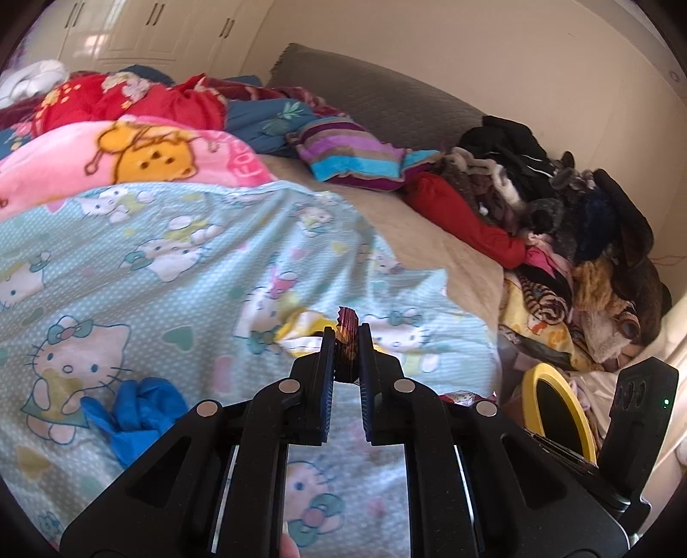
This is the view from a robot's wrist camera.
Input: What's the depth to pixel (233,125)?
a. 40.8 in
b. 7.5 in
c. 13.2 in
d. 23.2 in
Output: d
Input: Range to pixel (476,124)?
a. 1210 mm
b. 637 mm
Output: a
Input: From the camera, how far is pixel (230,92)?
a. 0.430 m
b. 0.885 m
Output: b
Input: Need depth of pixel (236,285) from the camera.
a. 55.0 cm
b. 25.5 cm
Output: b
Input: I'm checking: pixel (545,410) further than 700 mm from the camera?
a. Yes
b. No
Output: b
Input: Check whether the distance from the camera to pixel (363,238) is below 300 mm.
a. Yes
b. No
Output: b
